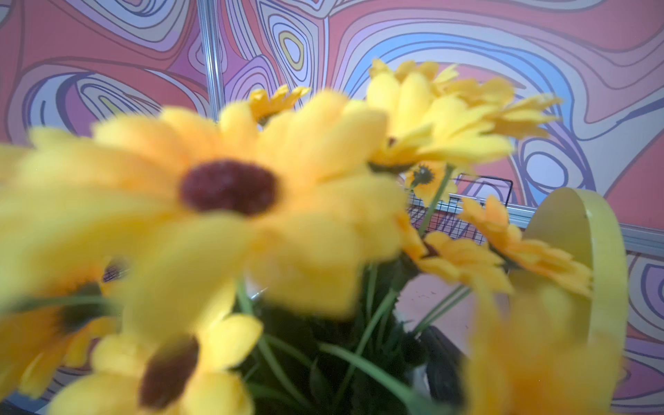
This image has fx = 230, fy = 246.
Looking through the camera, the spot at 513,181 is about 432 millimeters away.
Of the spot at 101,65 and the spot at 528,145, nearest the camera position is the spot at 528,145.
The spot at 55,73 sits 489 millimeters from the camera.
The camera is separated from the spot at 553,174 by 402 millimeters.
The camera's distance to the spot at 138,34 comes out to 577 millimeters.
